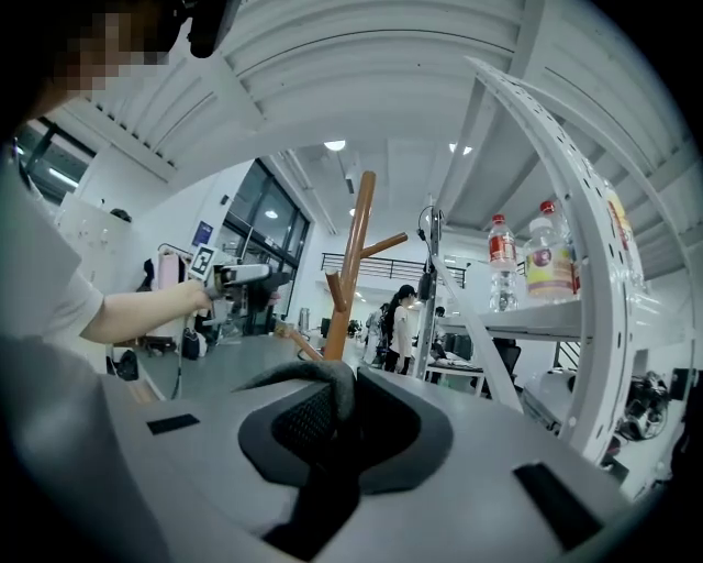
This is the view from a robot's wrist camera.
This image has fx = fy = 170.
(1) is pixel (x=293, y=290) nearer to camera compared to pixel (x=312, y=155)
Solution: No
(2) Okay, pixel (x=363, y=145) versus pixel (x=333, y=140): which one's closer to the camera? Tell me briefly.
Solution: That would be pixel (x=333, y=140).
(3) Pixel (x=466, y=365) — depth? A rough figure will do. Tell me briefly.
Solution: It's roughly 1.6 m from the lens.
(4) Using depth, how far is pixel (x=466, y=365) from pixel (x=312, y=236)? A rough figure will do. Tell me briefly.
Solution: That's roughly 6.5 m.
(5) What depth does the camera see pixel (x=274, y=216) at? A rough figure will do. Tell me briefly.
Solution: Looks like 4.7 m.
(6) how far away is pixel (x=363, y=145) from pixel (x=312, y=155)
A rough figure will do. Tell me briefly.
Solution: About 1.4 m, straight-line.
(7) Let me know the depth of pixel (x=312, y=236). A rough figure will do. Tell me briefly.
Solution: Roughly 6.7 m.
